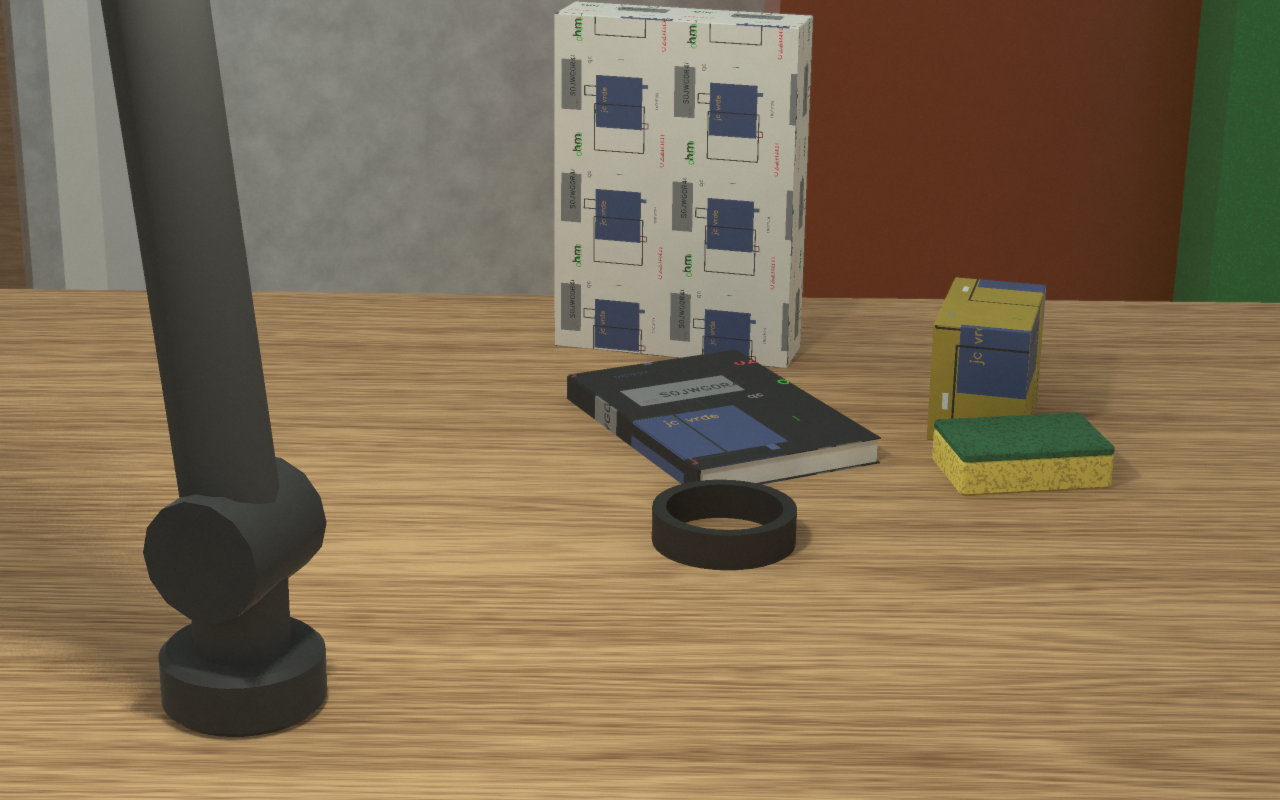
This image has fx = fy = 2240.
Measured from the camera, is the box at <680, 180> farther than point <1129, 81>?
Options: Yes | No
No
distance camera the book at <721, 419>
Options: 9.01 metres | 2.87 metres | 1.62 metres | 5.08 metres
1.62 metres
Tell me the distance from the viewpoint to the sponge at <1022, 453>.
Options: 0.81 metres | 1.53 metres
1.53 metres
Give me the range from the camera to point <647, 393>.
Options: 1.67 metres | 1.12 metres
1.67 metres
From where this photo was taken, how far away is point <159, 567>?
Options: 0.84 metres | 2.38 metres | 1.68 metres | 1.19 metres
1.19 metres
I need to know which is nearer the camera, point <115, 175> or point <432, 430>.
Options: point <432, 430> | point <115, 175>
point <432, 430>
